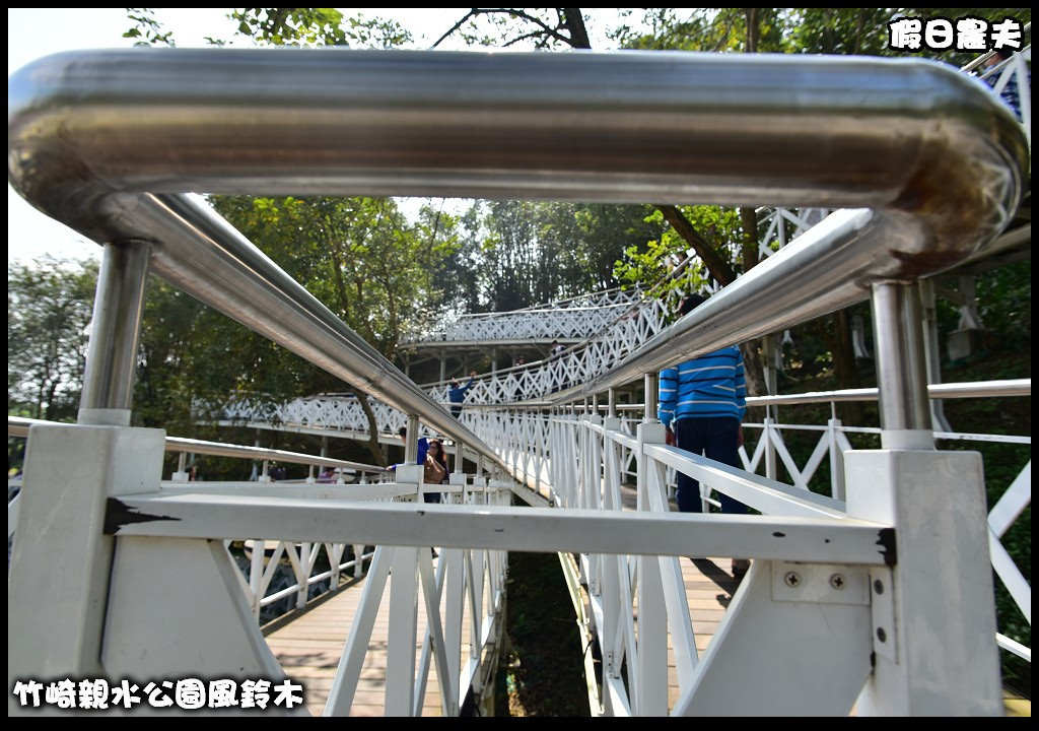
1. Measure the width of the dark blue trousers from the image. Report lengths in m. Digits only.
0.38
2. Depth reading at the dark blue trousers (m)? Digits only.
3.93
